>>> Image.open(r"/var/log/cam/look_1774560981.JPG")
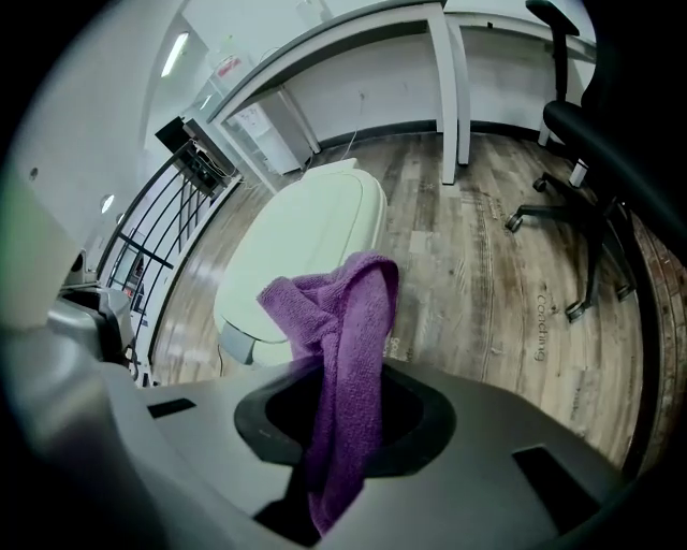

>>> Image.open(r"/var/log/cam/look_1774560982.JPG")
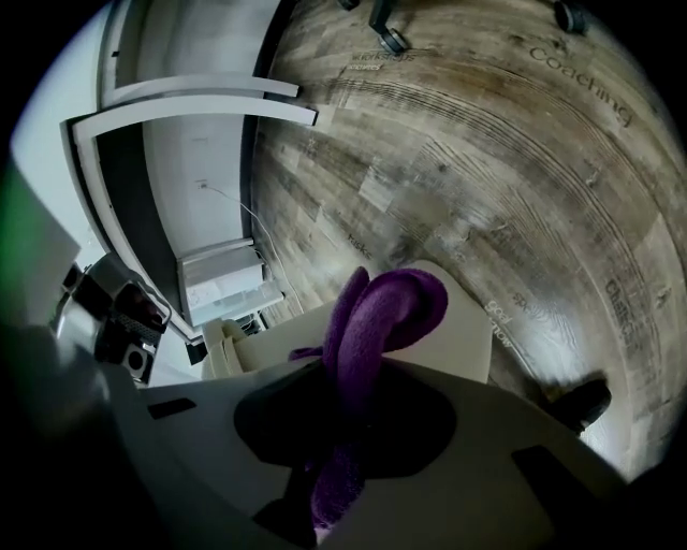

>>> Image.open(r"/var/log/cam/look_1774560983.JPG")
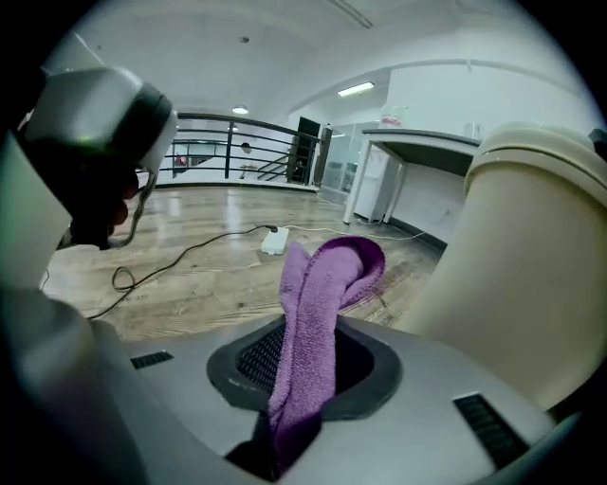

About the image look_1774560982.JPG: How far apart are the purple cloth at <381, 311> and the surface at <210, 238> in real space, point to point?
around 165.2 centimetres
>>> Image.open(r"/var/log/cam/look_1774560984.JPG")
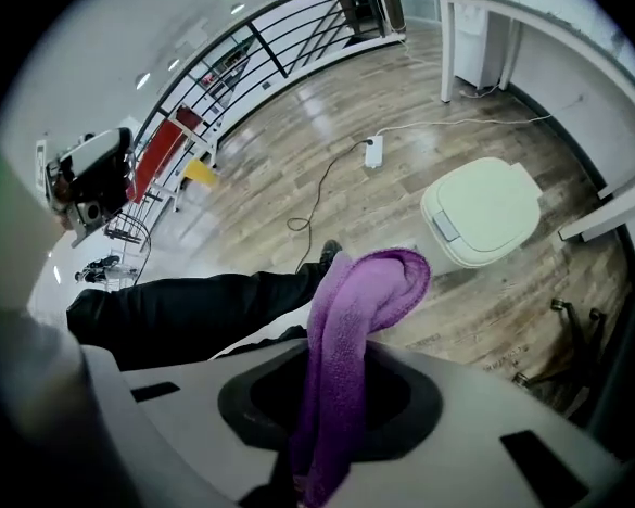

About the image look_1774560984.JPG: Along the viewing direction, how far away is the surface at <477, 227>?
around 23.7 centimetres
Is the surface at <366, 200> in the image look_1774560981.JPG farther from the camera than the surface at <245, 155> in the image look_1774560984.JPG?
no
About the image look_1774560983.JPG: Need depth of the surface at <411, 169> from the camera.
around 121.0 centimetres
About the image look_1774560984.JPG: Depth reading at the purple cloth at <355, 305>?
around 9.1 centimetres
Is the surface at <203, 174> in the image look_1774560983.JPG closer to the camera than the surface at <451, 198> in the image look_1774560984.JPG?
no
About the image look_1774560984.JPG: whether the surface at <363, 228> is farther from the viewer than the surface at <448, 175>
yes
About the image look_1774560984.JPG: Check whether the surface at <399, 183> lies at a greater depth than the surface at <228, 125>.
no
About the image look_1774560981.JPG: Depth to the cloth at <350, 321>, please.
around 9.4 centimetres
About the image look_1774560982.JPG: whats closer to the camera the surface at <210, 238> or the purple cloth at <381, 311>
the purple cloth at <381, 311>
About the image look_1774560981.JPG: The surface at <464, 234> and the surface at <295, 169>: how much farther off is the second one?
around 79.3 centimetres
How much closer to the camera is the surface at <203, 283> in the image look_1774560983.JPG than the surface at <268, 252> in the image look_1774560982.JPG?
80.4 centimetres
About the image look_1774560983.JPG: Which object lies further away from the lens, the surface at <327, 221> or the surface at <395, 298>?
the surface at <327, 221>
